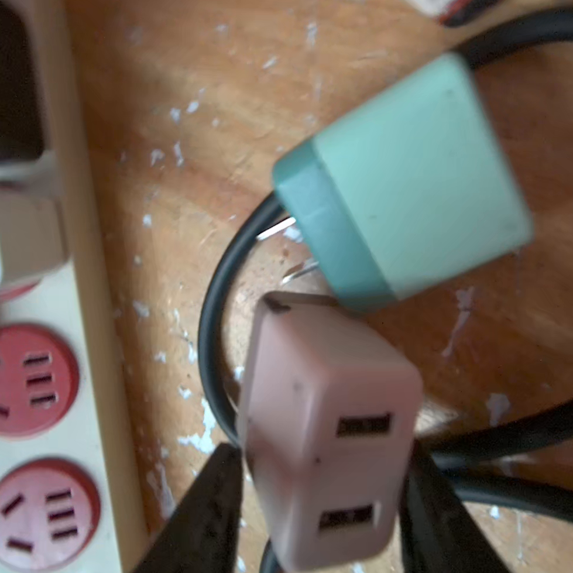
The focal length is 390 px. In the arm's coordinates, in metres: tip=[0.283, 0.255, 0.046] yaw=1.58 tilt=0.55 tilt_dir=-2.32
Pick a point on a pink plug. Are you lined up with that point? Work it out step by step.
Pink plug: pixel (328, 414)
Going straight down, the gripper lands at: (320, 463)
Gap right in the image ~ 0.009 m
Gap up in the image ~ 0.021 m
Image right, in the arm's axes = (cos(yaw), sin(yaw)) = (cos(1.58), sin(1.58)) = (-0.009, 1.000)
Image up, in the arm's axes = (-sin(yaw), cos(yaw)) = (-1.000, -0.009)
Move = gap right * image right + gap up * image up = 0.009 * (-0.009, 1.000) + 0.021 * (-1.000, -0.009) = (-0.021, 0.009) m
Goal = tip + move = (0.283, 0.255) + (-0.021, 0.009) = (0.262, 0.264) m
Distance to move = sqrt((-0.021)**2 + 0.009**2) = 0.023 m
Lined up (within 0.02 m)? 0.023 >= 0.02, so no
